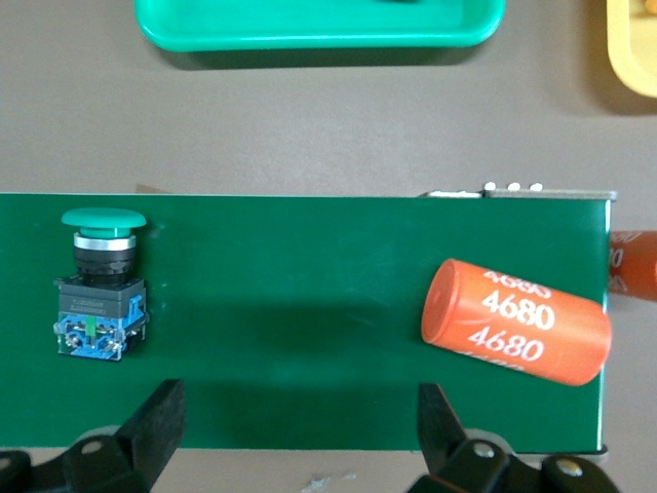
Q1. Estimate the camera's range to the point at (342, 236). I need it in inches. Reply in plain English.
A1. Seen from the camera, the point at (342, 236) lies at a depth of 9.0 inches.

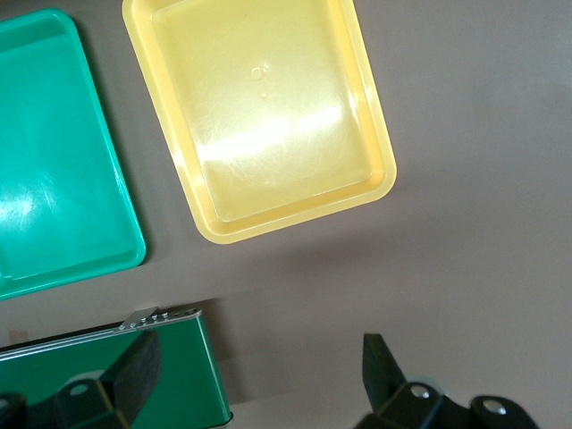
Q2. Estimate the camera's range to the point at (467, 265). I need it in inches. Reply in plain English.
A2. Seen from the camera, the point at (467, 265) lies at a depth of 18.6 inches.

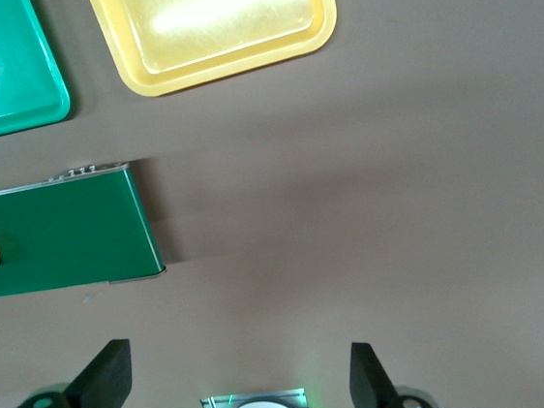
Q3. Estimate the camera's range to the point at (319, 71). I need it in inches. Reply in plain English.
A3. Seen from the camera, the point at (319, 71) lies at a depth of 18.4 inches.

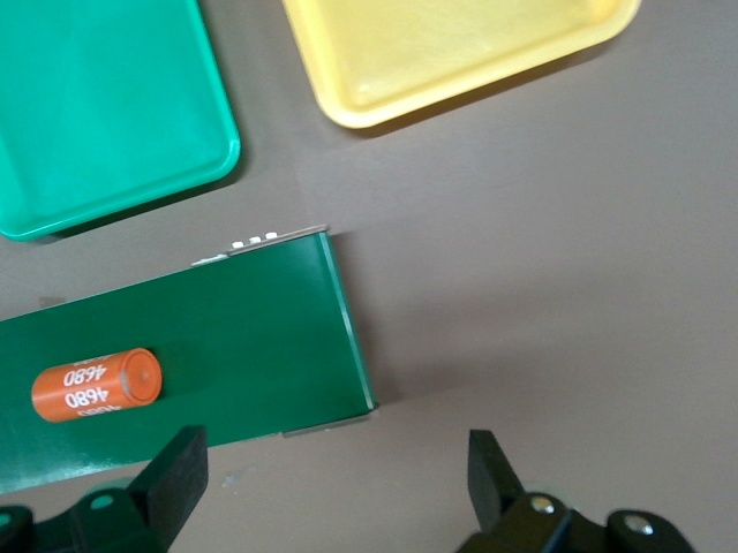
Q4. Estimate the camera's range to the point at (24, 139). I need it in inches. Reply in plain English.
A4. Seen from the camera, the point at (24, 139) lies at a depth of 16.7 inches.

